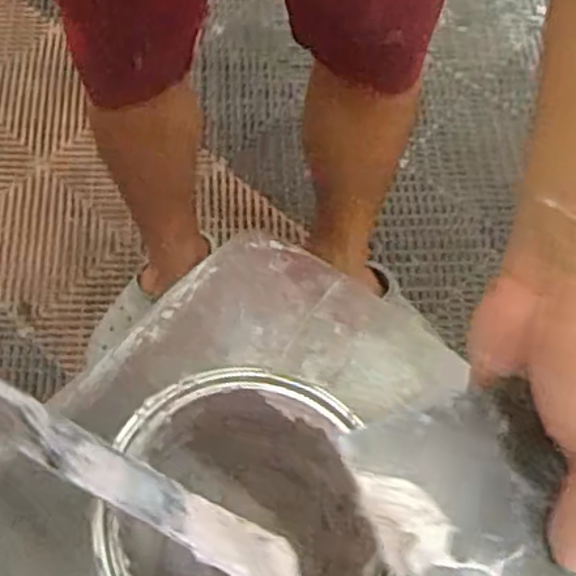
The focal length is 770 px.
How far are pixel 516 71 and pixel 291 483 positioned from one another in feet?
3.281

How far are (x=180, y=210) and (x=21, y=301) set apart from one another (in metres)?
0.342

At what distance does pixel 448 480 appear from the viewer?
0.353 m

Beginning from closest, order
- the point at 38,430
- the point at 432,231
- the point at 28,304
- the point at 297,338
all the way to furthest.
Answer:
the point at 38,430 < the point at 297,338 < the point at 28,304 < the point at 432,231

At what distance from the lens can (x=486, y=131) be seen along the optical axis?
1.302m

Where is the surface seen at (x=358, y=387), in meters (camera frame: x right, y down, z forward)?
(0.056, 0.081, 0.640)

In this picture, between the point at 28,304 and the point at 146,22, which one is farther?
the point at 28,304

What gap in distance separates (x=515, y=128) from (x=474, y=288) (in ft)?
1.068

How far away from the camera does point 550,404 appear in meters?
0.352

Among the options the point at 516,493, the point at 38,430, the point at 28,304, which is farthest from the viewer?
the point at 28,304

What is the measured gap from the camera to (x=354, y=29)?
27.06 inches

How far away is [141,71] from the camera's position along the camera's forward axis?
688 millimetres

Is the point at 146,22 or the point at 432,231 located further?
the point at 432,231

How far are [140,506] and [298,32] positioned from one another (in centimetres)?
55.3

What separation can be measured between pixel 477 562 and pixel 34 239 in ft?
3.092

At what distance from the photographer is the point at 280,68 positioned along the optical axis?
1.318 meters

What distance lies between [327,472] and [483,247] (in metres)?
0.650

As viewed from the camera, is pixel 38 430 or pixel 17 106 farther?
pixel 17 106

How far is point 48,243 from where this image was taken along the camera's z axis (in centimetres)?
114.7

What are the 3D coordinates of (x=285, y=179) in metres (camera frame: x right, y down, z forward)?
(-0.005, -0.174, 1.228)

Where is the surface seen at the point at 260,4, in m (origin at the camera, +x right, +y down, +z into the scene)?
(-0.050, -0.509, 1.363)

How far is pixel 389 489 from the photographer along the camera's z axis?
1.113ft

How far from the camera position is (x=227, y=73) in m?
1.291
